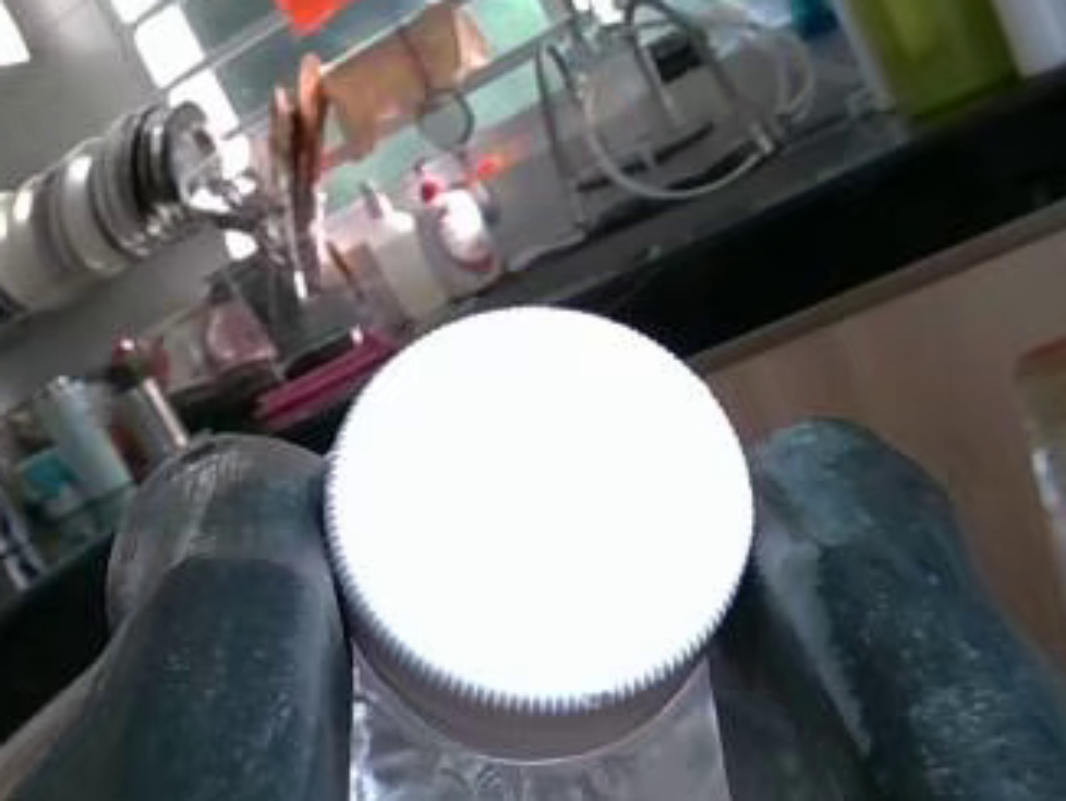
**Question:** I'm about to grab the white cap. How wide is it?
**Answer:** about 2.8 cm

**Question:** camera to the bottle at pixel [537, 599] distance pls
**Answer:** about 8.3 cm

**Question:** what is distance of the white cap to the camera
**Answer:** about 8.7 cm

